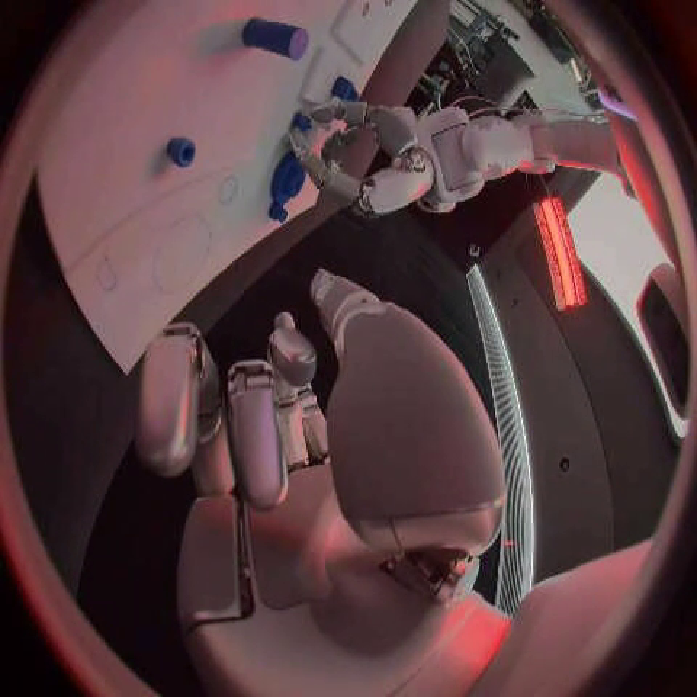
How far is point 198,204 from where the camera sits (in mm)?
115

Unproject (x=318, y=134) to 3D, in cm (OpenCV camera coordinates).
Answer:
(-3.5, -23.7, 20.6)

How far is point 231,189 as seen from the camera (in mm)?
142

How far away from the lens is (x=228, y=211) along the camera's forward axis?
156 mm

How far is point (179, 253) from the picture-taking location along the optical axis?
124 millimetres

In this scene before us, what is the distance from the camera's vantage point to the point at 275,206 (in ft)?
0.73

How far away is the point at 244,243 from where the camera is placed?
21.9 centimetres

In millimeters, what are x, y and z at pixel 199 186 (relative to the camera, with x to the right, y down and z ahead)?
(-112, -100, 106)

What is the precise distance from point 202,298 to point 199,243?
70 millimetres

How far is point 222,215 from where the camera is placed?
15.2 cm

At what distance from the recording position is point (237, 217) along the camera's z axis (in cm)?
17.5

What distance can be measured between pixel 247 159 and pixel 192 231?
73 millimetres

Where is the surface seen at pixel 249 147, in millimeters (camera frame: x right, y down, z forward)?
(-84, -143, 126)

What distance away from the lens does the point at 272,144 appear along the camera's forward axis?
0.15 m
